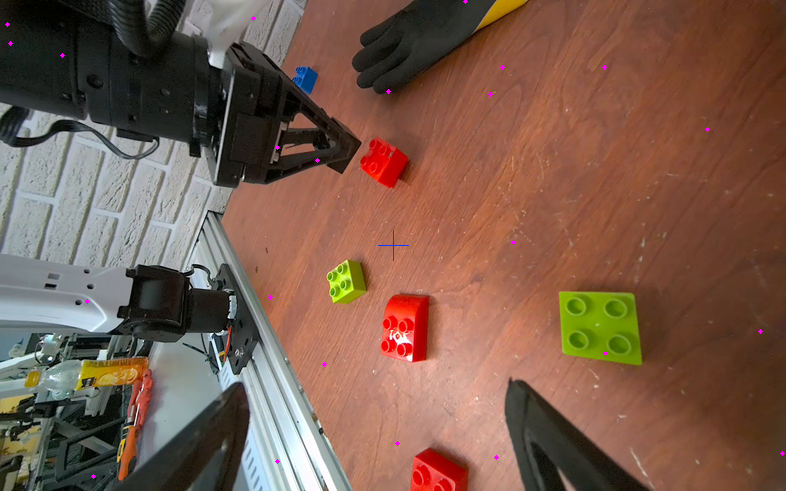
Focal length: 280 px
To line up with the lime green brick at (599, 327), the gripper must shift right.
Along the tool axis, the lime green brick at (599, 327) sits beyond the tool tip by 0.045 m.
